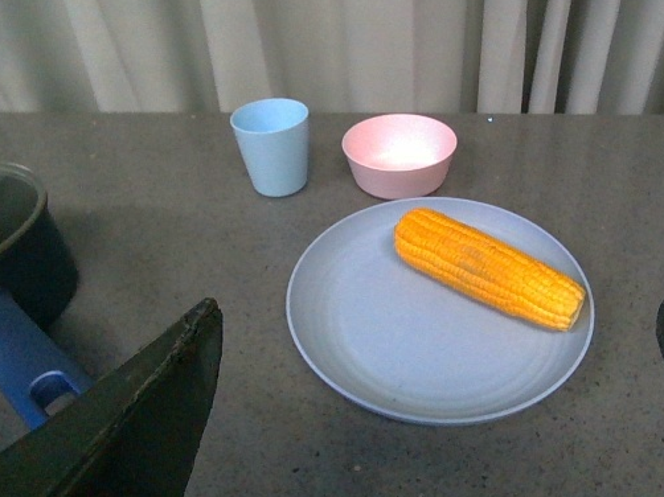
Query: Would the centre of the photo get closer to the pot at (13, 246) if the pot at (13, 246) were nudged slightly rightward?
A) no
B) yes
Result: B) yes
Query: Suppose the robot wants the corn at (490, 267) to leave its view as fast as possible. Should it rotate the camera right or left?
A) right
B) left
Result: B) left
